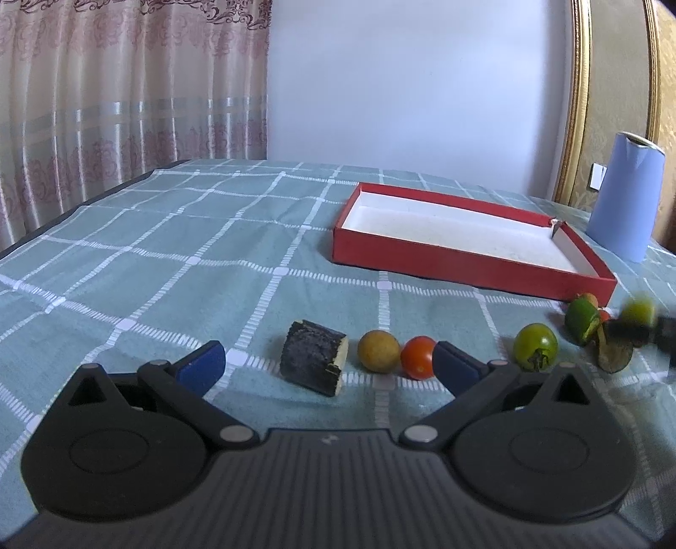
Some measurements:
(1) Relative to the green tomato at (535, 347), is steering to the left a move away from or toward it? Answer in JSON.
Solution: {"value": "away from"}
(2) If the gripper were directly over the green tomato at (535, 347) but should be over the dark cut chunk, which way should it shift to correct the error, left or right? Answer in JSON.
Solution: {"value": "left"}
(3) Would pushing the red tomato at (418, 357) away from the dark cut chunk send it rightward in this image? Answer in JSON.
Solution: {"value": "yes"}
(4) Moving sideways at a steady speed, the red tray at (464, 253) would exit the picture slowest by heading which way, right or left? Answer in JSON.
Solution: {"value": "left"}
